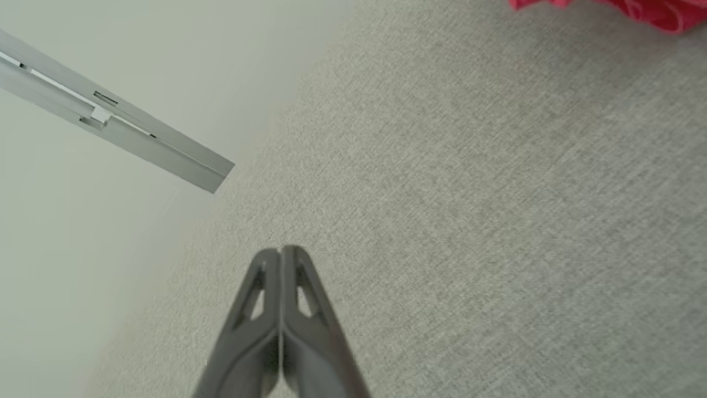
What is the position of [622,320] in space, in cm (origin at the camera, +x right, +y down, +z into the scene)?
(7.4, 3.4, 13.9)

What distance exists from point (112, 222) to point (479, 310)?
756 mm

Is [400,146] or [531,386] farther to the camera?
[400,146]

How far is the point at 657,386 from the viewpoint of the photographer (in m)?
0.13

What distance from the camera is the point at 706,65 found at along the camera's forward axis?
0.16 metres

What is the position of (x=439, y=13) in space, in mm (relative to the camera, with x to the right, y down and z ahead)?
(47, -104, 274)

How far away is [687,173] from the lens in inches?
5.74

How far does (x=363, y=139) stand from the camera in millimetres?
266

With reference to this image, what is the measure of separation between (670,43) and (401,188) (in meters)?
0.11

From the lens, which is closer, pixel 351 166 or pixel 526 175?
pixel 526 175

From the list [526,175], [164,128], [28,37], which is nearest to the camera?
[526,175]

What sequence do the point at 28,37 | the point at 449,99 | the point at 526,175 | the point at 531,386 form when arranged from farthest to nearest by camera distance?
the point at 28,37 → the point at 449,99 → the point at 526,175 → the point at 531,386

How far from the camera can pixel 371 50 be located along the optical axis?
315mm

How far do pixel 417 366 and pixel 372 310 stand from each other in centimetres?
3.3

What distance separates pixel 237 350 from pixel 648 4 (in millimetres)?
168

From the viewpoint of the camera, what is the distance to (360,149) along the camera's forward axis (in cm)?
26.4

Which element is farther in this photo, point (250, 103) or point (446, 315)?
point (250, 103)

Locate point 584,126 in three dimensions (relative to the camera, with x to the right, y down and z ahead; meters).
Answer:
(0.079, -0.025, 0.175)

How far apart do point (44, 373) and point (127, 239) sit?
0.45m

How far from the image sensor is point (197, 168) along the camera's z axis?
749mm

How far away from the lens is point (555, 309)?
0.497ft

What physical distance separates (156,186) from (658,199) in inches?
28.90

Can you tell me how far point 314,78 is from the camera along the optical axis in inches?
14.79
